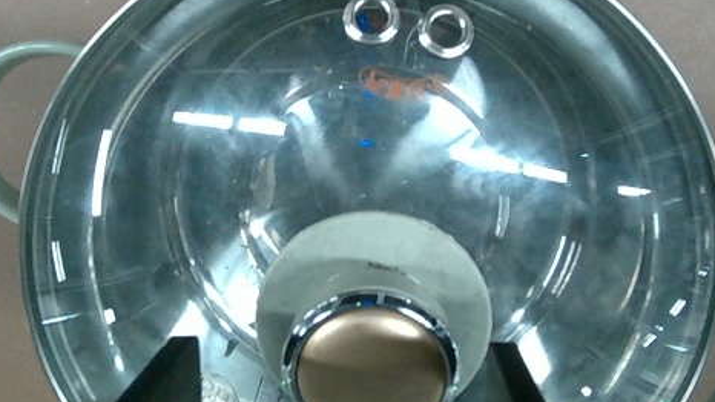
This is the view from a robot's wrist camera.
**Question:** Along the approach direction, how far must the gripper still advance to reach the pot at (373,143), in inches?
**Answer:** 1.9 inches

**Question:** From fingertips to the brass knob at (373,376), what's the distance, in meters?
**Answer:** 0.025 meters

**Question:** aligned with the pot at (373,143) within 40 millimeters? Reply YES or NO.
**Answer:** NO

